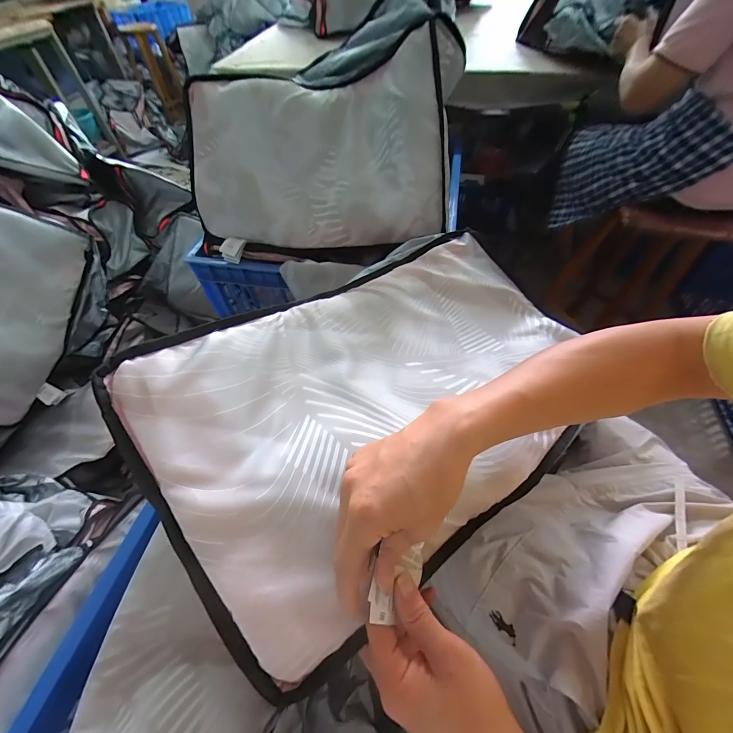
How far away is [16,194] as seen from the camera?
100.9cm

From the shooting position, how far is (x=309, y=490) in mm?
292

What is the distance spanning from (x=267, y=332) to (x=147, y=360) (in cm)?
12.8

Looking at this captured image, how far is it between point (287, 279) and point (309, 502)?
1.812 ft

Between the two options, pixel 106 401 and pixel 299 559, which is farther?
pixel 106 401

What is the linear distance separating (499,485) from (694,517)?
1.000ft

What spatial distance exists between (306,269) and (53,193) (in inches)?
43.06

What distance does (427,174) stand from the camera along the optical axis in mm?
596

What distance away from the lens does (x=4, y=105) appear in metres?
0.919

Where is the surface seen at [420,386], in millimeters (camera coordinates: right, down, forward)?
(66, 24, 402)

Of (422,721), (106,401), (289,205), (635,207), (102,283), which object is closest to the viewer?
(422,721)

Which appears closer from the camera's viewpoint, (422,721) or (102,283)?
(422,721)

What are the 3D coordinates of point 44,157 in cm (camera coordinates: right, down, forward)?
(-96.2, -62.4, 99.6)

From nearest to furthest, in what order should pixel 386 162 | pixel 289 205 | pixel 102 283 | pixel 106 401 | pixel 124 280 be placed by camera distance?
pixel 106 401, pixel 386 162, pixel 289 205, pixel 102 283, pixel 124 280

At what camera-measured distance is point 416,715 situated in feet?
0.737

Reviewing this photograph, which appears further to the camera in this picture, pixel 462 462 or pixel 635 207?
pixel 635 207

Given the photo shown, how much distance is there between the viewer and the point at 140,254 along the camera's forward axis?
1245 millimetres

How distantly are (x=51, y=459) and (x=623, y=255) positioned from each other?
6.194ft

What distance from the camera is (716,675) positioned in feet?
0.761

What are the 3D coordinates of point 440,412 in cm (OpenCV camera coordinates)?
(5.9, 3.7, 26.5)

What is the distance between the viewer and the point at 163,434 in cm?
29.8

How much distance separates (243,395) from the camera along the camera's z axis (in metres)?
0.348

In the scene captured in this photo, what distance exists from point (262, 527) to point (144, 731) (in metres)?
0.345
